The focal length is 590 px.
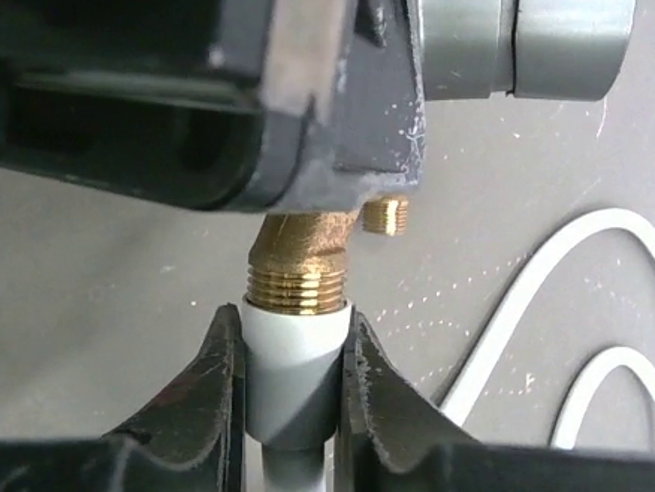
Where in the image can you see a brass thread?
(296, 278)

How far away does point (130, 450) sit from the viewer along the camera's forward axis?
0.136ft

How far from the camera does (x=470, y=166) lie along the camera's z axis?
337mm

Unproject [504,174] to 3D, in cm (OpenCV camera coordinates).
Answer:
(11.0, -4.5, 36.3)

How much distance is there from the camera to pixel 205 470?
2.71 inches

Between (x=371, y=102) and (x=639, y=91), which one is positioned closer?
(x=371, y=102)

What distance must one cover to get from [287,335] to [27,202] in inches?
4.44

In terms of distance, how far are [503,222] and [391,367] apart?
0.929 feet

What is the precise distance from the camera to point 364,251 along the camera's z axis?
0.28 meters

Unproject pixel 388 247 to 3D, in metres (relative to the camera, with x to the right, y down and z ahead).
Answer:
(0.030, 0.000, 0.292)

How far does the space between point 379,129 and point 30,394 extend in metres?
0.15

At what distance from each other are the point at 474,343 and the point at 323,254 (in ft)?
0.86

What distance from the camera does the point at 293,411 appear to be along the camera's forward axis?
115mm

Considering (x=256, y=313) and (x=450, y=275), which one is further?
(x=450, y=275)

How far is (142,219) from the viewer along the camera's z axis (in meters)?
0.20

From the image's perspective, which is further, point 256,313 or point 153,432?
point 256,313

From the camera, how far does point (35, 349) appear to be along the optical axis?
0.18 metres

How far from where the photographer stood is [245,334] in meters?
0.11
